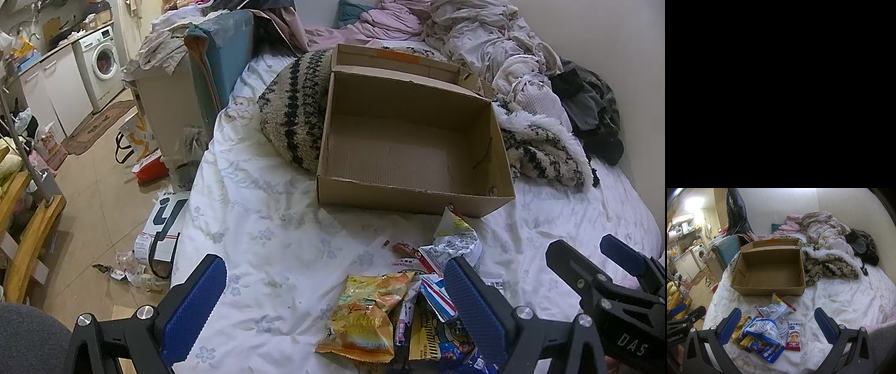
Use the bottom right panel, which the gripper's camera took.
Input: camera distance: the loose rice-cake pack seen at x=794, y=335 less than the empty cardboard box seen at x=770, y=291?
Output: Yes.
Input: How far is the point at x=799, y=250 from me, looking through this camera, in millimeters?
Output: Approx. 361 millimeters.
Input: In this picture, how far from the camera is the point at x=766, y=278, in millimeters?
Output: Approx. 427 millimeters.
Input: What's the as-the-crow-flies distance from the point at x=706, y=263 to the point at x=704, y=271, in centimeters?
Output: Approx. 173.3 centimeters.
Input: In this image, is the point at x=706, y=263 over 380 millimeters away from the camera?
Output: Yes.
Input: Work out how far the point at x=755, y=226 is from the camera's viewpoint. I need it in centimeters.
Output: Approx. 145.9 centimeters.
